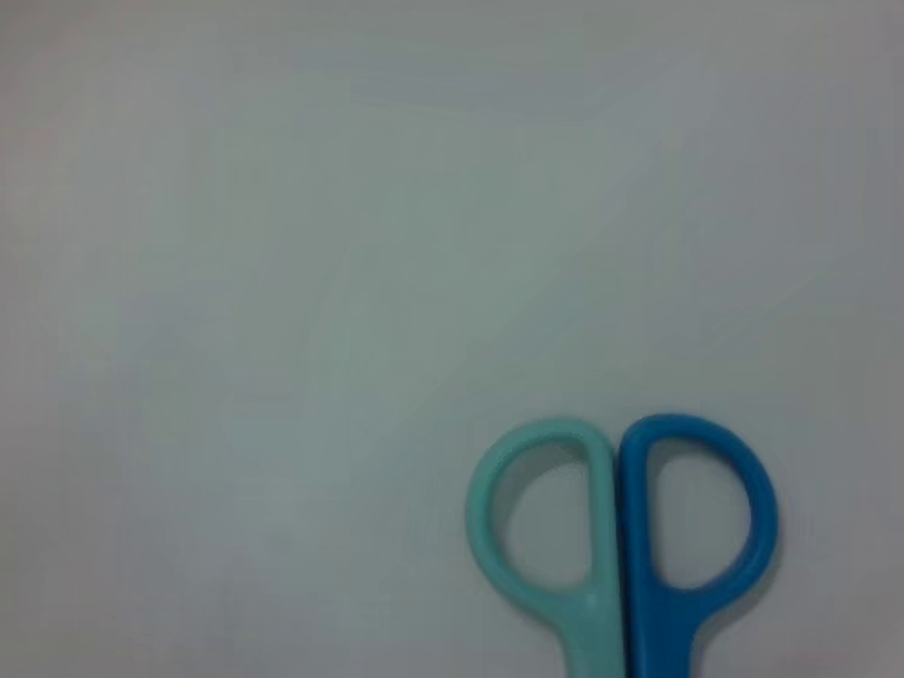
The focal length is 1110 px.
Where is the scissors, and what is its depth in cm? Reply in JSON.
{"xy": [627, 627], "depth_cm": 19.7}
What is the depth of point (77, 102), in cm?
22.5
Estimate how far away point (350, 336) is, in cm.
21.3
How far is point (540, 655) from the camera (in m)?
0.203
